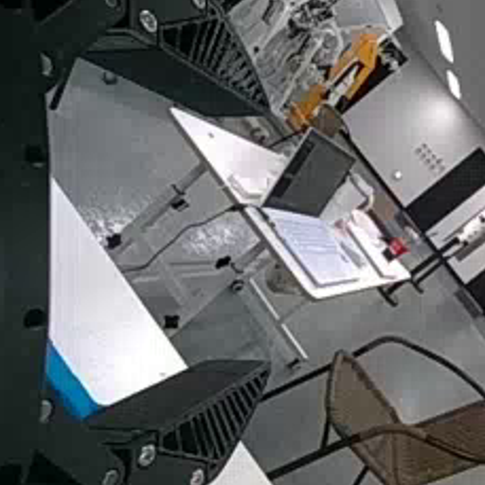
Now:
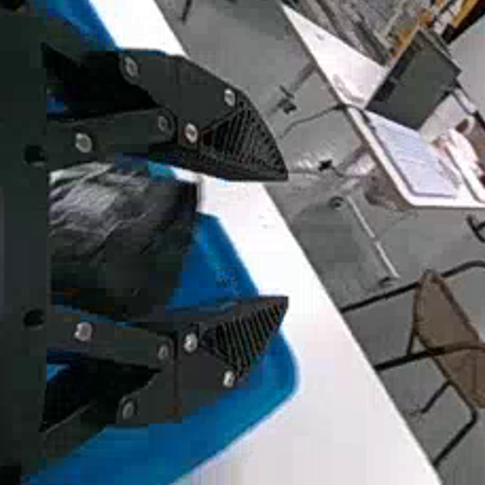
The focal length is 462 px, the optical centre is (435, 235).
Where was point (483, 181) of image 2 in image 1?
[387, 255]
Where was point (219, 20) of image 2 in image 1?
[97, 103]
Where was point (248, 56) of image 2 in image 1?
[132, 139]
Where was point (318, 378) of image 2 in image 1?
out of view
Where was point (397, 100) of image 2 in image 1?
[294, 193]
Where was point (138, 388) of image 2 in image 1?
out of view
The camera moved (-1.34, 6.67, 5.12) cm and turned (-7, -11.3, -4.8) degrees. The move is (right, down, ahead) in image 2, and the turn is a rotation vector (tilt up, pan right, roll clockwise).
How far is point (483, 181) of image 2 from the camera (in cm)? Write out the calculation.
Same point in image 1: (387, 255)
Lens distortion: small
Corrected for the turn = (387, 255) rotated by (7, 11.3, 4.8) degrees = (479, 198)
Shift in y = 198 - 181 = 17 px
Pixels from centre = 198 - 235 = -37 px
Depth = (focal length * move down - pixels from centre * move ahead) / shift = (462 * 6.67 - (-37) * 5.12) / 17 = (3081.54 - (-189.44)) / 17 = 3270.98 / 17 = 192.4 cm
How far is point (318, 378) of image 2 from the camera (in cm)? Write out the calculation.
Same point in image 1: out of view, so can't triangulate
Estimated depth ~ 38.3 cm
